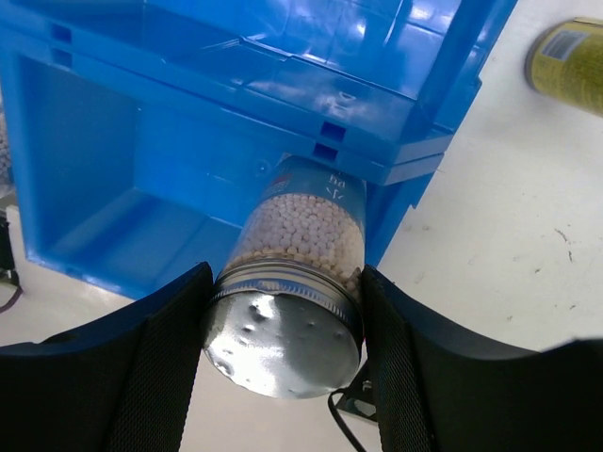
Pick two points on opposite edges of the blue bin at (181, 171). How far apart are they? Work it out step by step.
True size ≈ 24.6 cm
Opposite edges: (11, 148), (445, 148)
Size in pixels = 445 - 11 = 434 px
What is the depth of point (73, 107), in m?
0.23
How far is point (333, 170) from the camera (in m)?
0.18
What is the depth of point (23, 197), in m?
0.22
